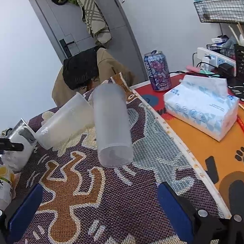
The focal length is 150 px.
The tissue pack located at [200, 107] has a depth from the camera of 225 mm.
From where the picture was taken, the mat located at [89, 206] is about 180 mm away.
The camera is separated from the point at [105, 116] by 266 mm.
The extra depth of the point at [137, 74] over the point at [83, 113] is 1438 mm.
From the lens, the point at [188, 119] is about 258 mm away.
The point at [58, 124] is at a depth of 344 mm.
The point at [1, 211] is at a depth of 49 mm.
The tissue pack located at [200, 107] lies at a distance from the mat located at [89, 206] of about 240 mm.
